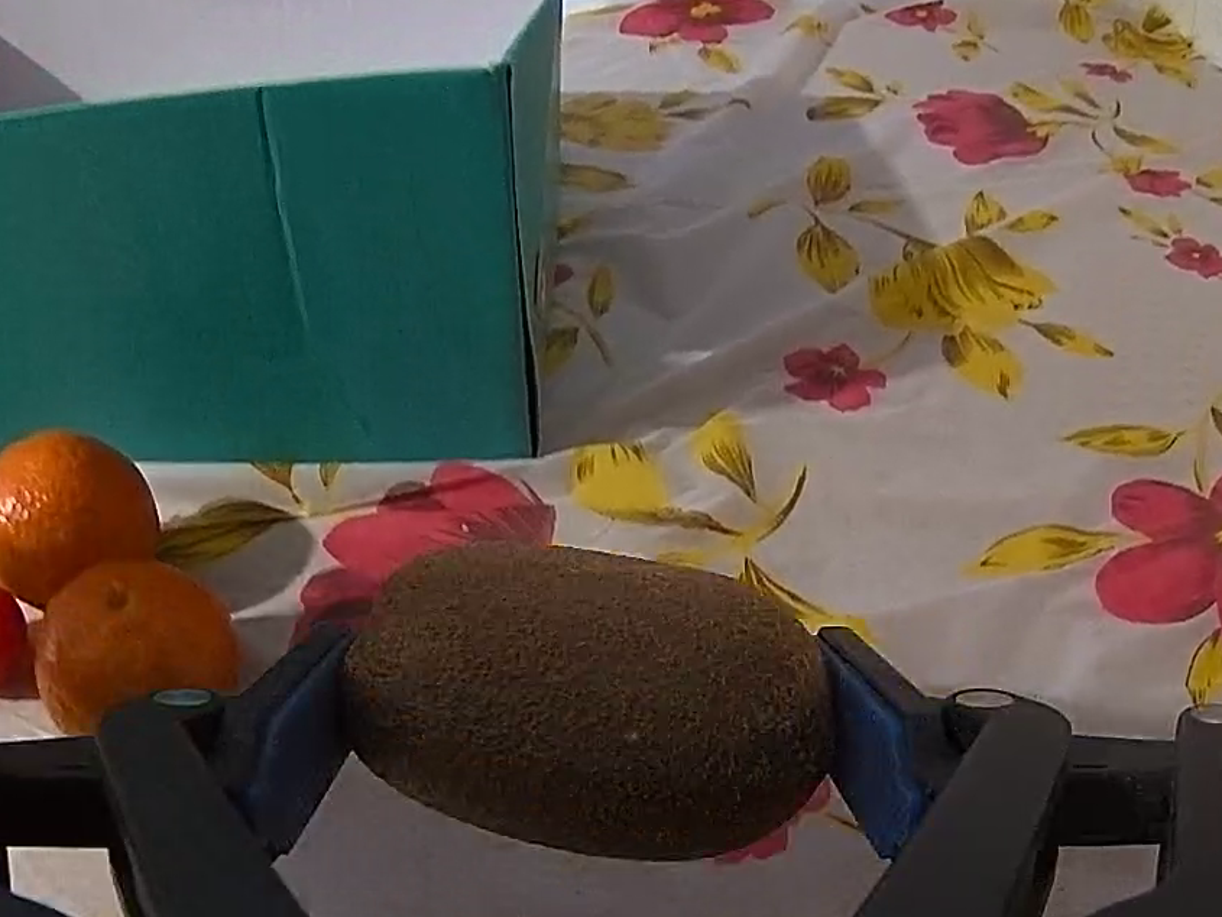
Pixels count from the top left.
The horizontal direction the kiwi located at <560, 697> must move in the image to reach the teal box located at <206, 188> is left.
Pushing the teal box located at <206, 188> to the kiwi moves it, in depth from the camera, closer
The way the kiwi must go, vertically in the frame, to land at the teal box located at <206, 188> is up.
